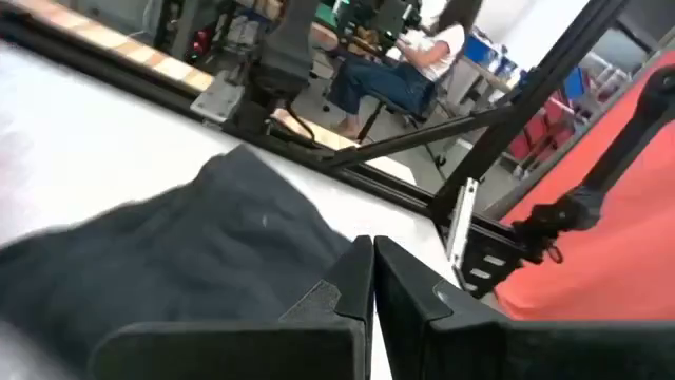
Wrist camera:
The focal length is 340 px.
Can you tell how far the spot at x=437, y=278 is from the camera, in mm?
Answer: 75
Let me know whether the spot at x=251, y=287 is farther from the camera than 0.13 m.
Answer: yes
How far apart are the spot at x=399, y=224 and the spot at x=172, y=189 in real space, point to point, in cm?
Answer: 34.8
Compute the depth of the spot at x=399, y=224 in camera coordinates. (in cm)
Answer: 56.9
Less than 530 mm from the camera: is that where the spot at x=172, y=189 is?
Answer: yes
